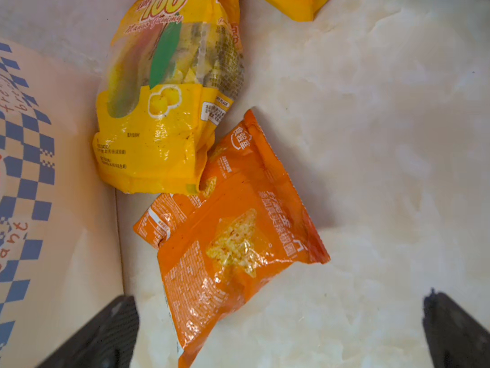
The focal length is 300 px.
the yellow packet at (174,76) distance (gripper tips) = 0.189m
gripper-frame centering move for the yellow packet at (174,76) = 0.078m to the left; 0.023m up
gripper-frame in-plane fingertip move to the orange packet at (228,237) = 0.030m to the left; 0.051m down
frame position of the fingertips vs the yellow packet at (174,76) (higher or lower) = lower
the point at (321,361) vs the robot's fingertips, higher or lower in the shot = lower
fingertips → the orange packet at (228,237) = 0.103m
